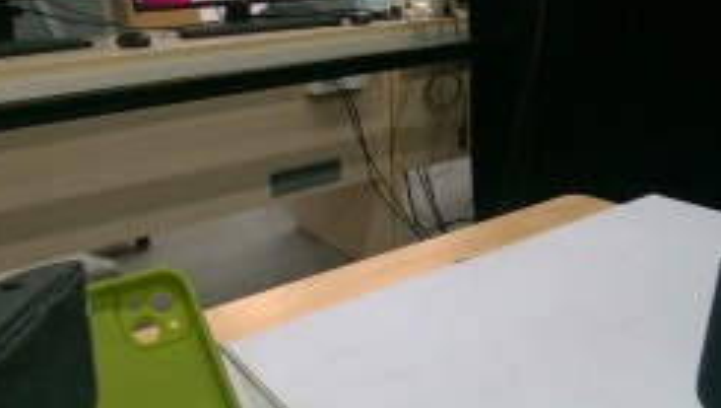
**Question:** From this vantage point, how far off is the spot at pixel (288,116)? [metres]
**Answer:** 1.619 metres.

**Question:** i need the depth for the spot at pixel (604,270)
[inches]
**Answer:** 21.8 inches.

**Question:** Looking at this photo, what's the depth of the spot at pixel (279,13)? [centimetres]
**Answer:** 190.8 centimetres.

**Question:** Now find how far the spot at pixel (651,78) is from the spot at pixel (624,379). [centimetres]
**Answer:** 106.5 centimetres.

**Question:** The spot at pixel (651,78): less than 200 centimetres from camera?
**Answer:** Yes.

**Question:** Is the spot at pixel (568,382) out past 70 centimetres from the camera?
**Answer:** No.

